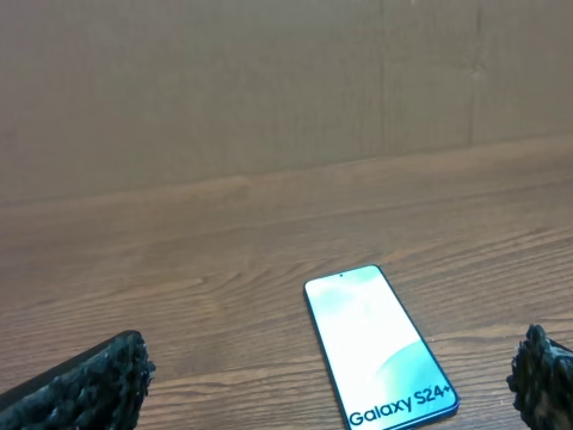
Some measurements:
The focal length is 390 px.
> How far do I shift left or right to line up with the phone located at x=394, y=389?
Right: 3.8 cm
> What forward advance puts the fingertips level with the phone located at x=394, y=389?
11.0 cm
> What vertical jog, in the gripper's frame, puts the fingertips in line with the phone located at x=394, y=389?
Down: 14.6 cm
